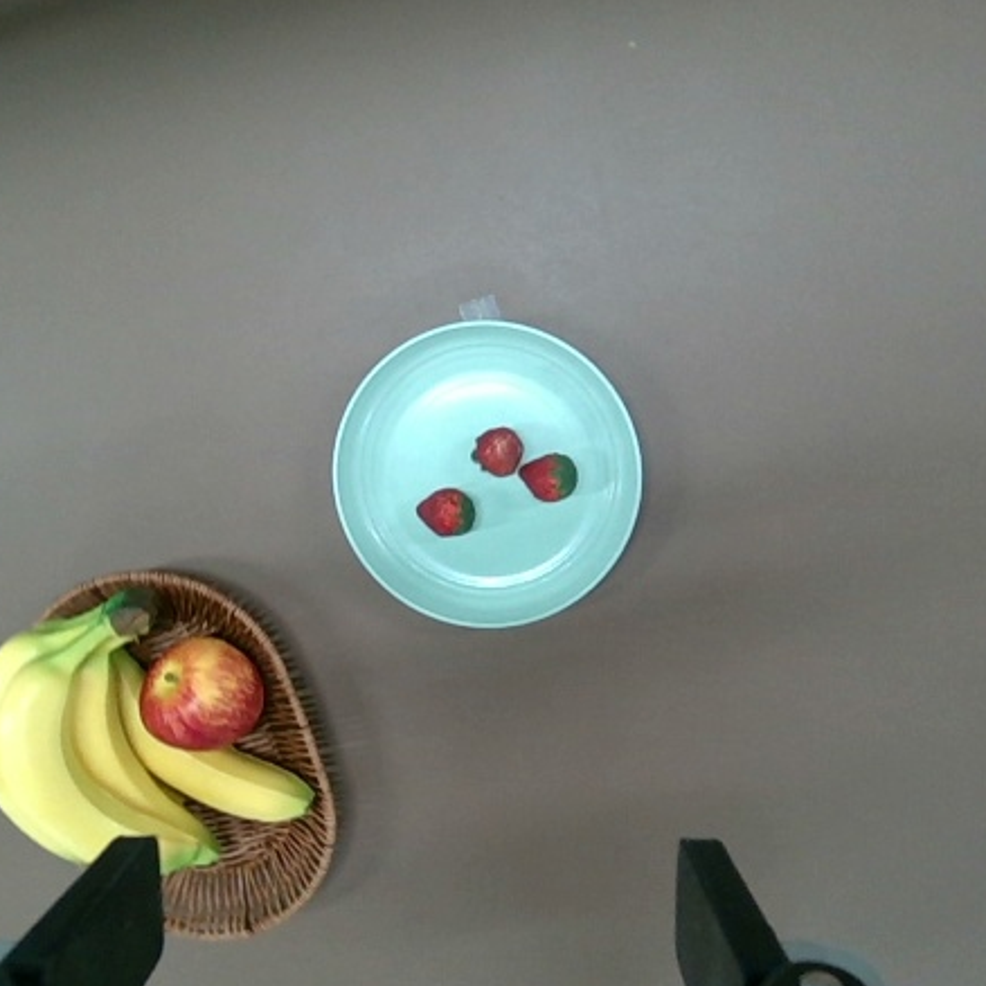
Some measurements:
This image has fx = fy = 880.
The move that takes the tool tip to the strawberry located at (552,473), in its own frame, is 56 mm to the right, 62 mm up and 387 mm forward.
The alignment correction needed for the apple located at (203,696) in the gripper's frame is 164 mm to the left and 79 mm down.
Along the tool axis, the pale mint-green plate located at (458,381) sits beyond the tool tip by 415 mm.
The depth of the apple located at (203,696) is 552 mm.
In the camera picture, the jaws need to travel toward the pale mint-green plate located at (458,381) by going up.
